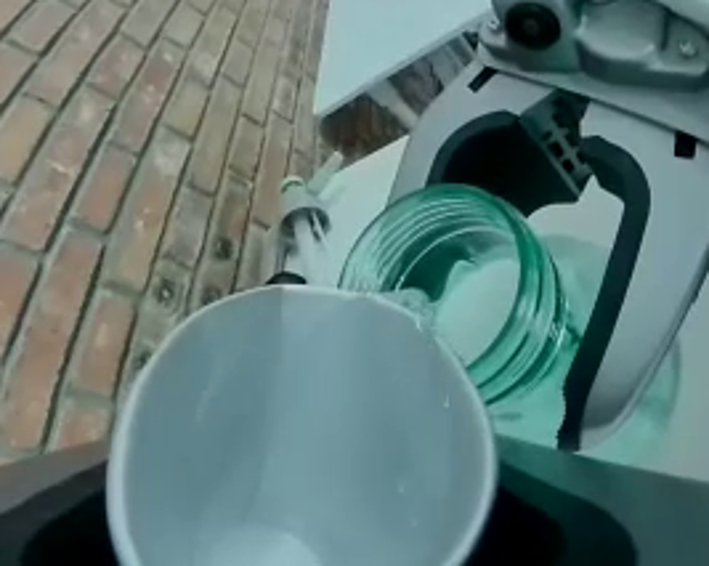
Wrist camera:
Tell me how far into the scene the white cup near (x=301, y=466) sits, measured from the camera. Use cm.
About 10.7 centimeters.
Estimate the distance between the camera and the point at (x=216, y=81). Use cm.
About 56.3 centimeters.
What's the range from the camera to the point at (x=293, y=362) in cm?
About 11.1 centimeters.
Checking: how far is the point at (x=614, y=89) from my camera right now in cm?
About 10.3 centimeters.
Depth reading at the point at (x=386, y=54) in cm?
About 59.8 centimeters.
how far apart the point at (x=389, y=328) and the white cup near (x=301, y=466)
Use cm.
About 4.5 centimeters.
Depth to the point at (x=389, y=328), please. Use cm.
About 10.8 centimeters.
